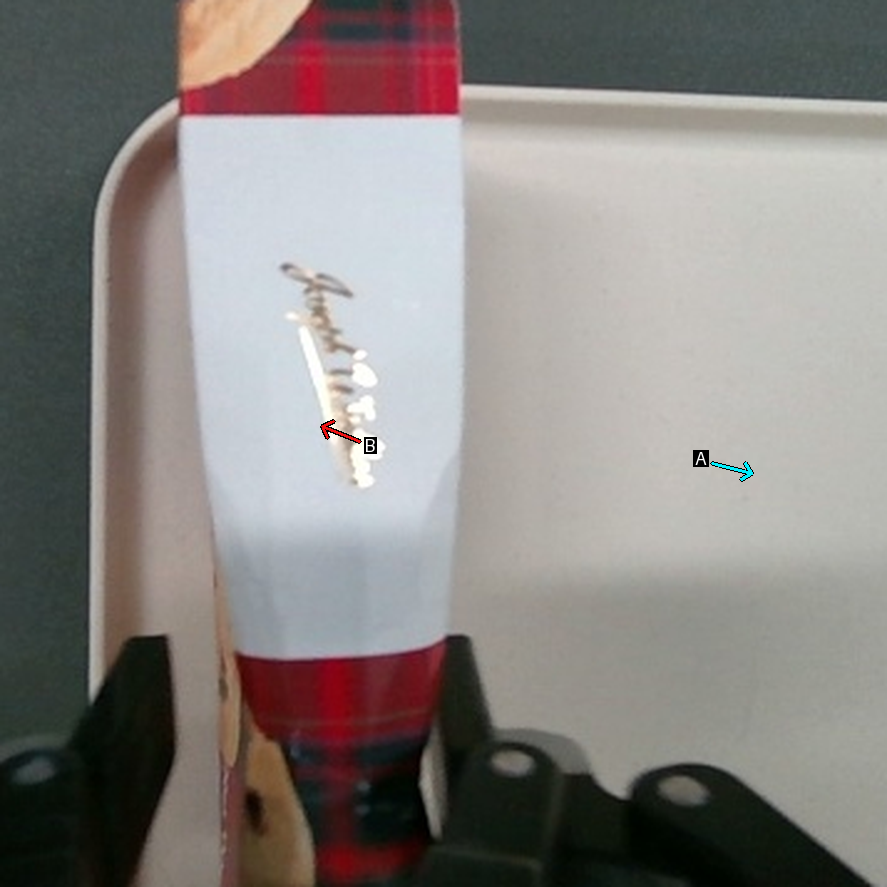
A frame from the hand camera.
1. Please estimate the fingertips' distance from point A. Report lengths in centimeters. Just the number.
11.9
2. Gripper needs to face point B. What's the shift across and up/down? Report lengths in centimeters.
right: 0.7, up: 5.0
